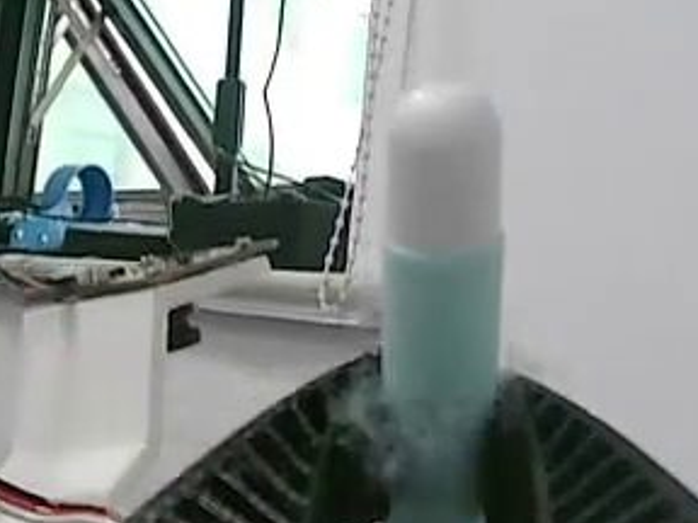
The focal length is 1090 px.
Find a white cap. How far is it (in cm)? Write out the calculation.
Position in the image: (444, 141)
Edges: (444, 85), (444, 250)
Span in the image = 250 − 85 = 165 px
Real span ≈ 1.8 cm
Depth = focal length × real span / span in the image = 1090 × 1.8 / 165 = 11.9 cm
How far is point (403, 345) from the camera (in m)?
0.121
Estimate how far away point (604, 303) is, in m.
0.564
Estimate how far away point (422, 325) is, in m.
0.119
